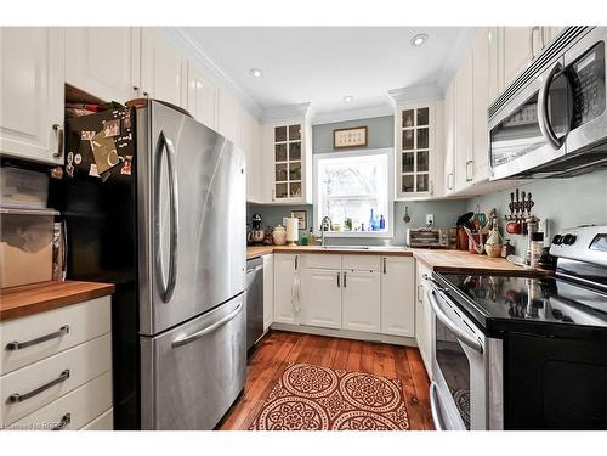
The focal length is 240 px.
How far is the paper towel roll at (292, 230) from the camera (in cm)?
293.0
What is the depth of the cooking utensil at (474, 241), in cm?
204.1
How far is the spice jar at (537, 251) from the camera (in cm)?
130.4
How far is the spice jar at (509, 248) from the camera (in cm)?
170.5
